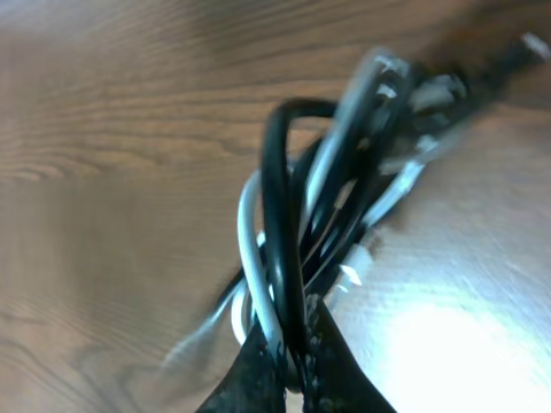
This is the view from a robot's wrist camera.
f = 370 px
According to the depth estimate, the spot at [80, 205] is 40.0 cm from the camera.
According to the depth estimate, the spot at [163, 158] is 31.1 cm from the camera.
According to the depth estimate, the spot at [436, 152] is 18.5 cm from the camera.
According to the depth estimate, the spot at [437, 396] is 19.6 cm from the camera.
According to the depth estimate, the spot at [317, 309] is 8.7 cm from the camera.
